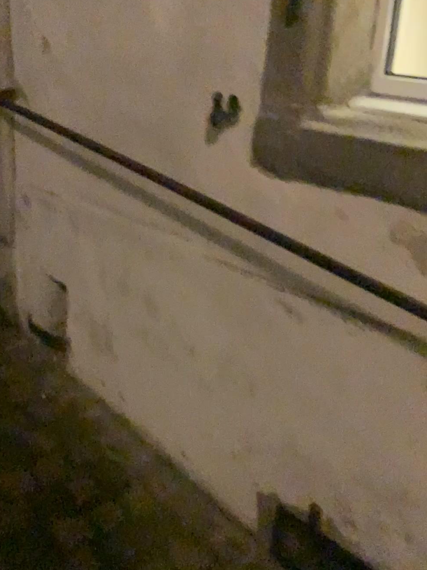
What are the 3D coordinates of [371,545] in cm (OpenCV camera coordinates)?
(32, 53, 144)

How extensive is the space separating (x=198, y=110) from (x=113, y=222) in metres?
0.44

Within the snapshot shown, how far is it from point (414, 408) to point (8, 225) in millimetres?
1533

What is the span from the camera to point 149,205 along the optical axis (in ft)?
5.80

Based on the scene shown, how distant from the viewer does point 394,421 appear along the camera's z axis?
1334 mm

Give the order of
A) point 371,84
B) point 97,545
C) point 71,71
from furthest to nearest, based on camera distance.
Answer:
point 71,71 > point 97,545 > point 371,84

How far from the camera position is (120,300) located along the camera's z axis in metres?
1.91

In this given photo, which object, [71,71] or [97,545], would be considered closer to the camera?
[97,545]

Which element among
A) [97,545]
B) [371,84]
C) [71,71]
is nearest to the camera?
[371,84]

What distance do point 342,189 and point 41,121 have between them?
1.07 m

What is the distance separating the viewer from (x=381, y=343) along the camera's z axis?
1.32m

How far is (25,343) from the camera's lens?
2.28 metres

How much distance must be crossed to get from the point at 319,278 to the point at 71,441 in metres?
0.90

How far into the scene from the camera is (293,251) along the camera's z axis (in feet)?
4.73

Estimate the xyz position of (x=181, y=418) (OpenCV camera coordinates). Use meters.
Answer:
(-0.08, 0.34, 1.81)

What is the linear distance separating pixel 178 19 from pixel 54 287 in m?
0.93

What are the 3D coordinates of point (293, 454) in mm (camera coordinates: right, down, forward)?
(176, 373, 1551)

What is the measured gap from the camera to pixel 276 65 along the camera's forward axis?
141 cm

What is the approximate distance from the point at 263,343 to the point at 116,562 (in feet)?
1.94

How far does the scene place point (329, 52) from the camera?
134 cm

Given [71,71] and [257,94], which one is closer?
[257,94]

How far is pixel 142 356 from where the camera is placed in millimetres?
1885
